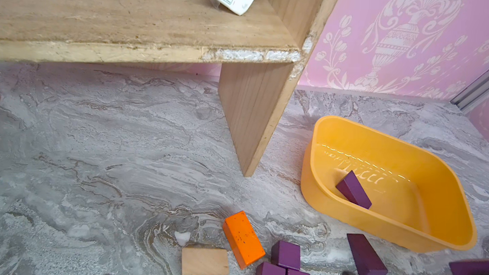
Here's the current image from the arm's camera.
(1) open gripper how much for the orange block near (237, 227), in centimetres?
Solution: 3.5 centimetres.
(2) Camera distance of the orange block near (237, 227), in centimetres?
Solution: 29.8 centimetres.
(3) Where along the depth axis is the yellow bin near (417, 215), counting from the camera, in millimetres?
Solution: 392 millimetres.
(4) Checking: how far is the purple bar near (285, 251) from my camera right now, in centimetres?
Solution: 29.1 centimetres.
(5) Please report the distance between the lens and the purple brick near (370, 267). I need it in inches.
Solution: 12.2 inches.
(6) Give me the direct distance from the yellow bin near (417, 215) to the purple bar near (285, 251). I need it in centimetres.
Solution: 27.5 centimetres.
